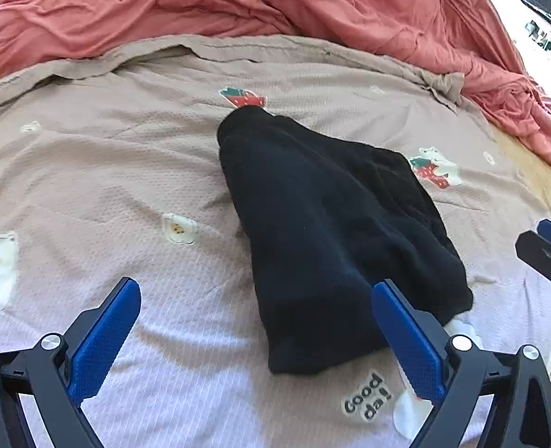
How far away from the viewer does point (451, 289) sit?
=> 20.0 centimetres
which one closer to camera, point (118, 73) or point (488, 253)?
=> Point (488, 253)
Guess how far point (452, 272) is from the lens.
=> 20.3 centimetres
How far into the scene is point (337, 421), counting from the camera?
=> 18.2 centimetres
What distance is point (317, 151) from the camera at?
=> 26.2 centimetres
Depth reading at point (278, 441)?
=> 16.7 centimetres
